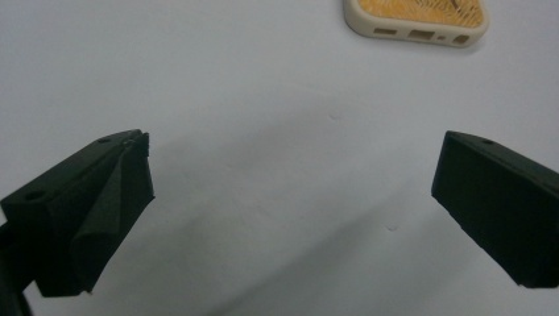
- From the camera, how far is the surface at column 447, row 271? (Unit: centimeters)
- approx. 11.3 cm
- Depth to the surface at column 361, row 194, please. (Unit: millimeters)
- approx. 123 mm
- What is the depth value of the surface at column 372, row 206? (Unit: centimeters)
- approx. 12.2 cm
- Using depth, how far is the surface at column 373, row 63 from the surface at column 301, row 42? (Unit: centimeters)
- approx. 4.1 cm
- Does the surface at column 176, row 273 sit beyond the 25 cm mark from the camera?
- no
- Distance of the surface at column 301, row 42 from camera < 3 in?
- no
